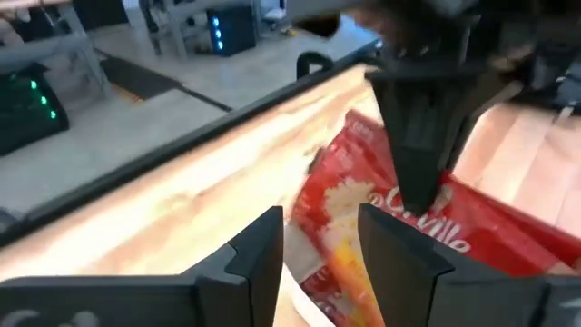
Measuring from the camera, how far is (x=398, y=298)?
0.245 ft

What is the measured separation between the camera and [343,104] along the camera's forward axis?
26.71 inches

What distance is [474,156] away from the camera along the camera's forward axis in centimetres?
50.0

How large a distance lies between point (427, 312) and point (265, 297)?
0.037 metres

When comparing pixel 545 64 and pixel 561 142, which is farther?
pixel 561 142

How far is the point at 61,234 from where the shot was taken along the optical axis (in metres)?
0.403

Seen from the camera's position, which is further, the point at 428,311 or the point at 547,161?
the point at 547,161

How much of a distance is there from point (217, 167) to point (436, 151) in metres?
0.420

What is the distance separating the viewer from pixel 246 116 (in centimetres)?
63.4

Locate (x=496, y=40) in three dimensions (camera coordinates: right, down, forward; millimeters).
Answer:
(96, -60, 138)

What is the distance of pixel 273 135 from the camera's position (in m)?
0.584

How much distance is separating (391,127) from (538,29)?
2.98 inches

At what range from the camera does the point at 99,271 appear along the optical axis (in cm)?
35.8

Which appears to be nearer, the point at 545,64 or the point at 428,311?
the point at 428,311

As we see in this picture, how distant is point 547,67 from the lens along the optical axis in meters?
0.137

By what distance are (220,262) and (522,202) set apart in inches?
18.94

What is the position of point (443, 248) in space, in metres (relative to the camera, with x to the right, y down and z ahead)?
(0.036, 0.020, 0.070)
